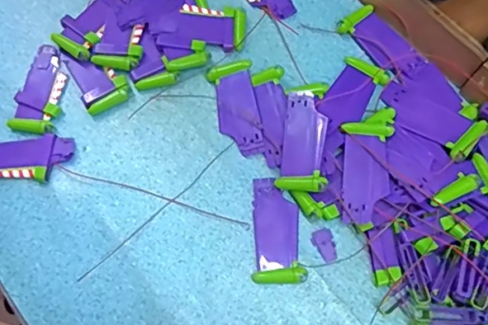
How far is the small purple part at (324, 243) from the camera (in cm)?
40.6
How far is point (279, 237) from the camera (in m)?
0.41
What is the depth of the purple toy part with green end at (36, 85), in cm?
46.2
